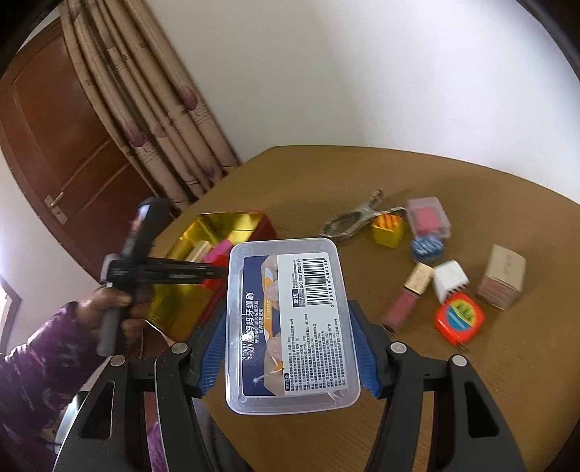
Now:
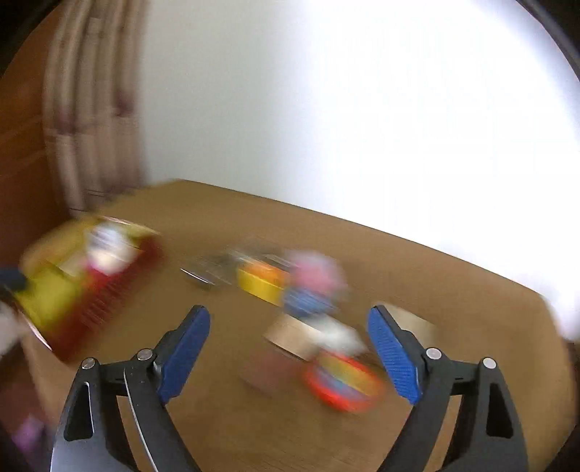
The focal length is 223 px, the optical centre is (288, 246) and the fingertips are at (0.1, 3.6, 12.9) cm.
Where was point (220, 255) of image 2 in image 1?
[351, 214]
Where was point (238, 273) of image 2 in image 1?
[373, 229]
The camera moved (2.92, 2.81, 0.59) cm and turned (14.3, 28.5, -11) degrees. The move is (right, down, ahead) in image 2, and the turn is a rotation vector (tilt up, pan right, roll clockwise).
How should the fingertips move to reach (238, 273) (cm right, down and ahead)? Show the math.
Match in image 1: (373, 229)
Lens distortion: small
With the camera's turn undone = (373, 229) rotated by (-14.3, -28.5, 11) degrees = (255, 291)
Shift in y = 291 − 273 = 18 px
Pixels from centre = 291 − 246 = 45 px
Depth = (focal length × move down − pixels from centre × move ahead) / shift = (223 × 2.81 − 45 × 0.59) / 18 = (626.63 − 26.55) / 18 = 600.08 / 18 = 33.3 cm
Right of the camera ≈ -7.6 cm
Down from the camera ≈ 4.1 cm
From the fingertips = (right, down, depth) − fingertips = (-7.6, 4.1, 33.3) − (0.1, 3.6, 12.9) = (-7.7, 0.5, 20.4) cm
Would the fingertips close on that exact spot? no
